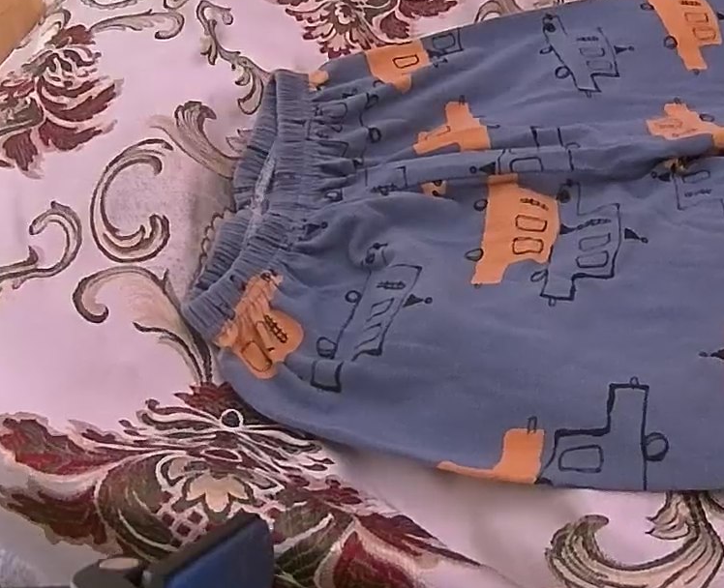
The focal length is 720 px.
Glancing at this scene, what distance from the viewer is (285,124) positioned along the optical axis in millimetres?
414

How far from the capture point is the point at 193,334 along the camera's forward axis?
324 millimetres

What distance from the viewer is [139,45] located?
457mm

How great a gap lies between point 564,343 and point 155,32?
0.363 metres

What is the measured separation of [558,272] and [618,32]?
0.241 m

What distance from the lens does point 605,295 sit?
302 mm

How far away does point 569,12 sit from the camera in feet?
1.582

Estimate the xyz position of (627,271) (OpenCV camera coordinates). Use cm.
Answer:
(12.0, -1.1, 31.2)

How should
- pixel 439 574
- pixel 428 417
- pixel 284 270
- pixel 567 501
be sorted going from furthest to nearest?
pixel 284 270, pixel 428 417, pixel 567 501, pixel 439 574

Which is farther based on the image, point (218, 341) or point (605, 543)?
point (218, 341)

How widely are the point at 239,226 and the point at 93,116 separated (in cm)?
12.1

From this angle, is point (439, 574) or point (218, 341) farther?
point (218, 341)

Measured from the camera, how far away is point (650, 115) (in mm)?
403

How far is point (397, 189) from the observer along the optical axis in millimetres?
390

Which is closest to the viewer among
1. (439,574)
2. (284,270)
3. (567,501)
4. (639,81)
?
(439,574)

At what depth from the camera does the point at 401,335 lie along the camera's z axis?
303mm

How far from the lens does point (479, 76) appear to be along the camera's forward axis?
0.457 m

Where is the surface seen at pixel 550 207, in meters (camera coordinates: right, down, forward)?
(0.096, -0.046, 0.362)

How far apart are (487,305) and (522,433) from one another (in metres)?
0.072

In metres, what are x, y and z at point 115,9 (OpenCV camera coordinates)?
(-0.195, -0.216, 0.498)

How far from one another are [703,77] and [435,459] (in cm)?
33.5

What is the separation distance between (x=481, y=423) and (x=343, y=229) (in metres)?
0.137

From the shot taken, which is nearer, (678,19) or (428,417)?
(428,417)
